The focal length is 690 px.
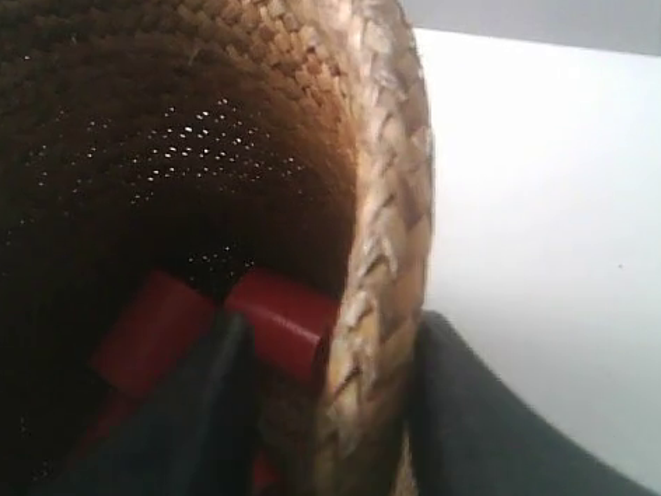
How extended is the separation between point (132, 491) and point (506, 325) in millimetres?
273

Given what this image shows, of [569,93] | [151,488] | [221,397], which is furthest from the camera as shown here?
[569,93]

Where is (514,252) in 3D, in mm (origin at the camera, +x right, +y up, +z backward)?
(89, -2, -338)

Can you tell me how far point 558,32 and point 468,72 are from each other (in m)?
0.060

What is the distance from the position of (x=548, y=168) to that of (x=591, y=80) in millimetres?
59

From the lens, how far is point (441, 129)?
37.9cm

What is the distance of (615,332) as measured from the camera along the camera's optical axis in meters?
0.310

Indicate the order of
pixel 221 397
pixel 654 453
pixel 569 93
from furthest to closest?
pixel 569 93
pixel 654 453
pixel 221 397

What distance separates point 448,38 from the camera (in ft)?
1.333

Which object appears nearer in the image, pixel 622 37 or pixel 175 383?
pixel 175 383

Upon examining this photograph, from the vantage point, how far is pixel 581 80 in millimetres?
369

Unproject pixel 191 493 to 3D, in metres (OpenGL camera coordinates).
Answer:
(-0.015, -0.027, -0.079)

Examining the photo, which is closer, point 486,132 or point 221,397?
point 221,397

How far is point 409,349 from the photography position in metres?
0.099

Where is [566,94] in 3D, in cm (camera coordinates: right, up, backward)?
(12.7, 8.2, -36.8)

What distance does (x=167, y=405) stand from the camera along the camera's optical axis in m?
0.086

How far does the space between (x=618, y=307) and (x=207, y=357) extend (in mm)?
258

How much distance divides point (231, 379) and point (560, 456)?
4.5cm

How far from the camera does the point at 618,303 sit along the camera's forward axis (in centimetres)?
31.5

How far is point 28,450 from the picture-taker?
222 millimetres

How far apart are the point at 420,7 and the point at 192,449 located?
41.2cm

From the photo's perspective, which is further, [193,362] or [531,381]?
[531,381]

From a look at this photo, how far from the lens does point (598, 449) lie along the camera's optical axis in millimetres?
293
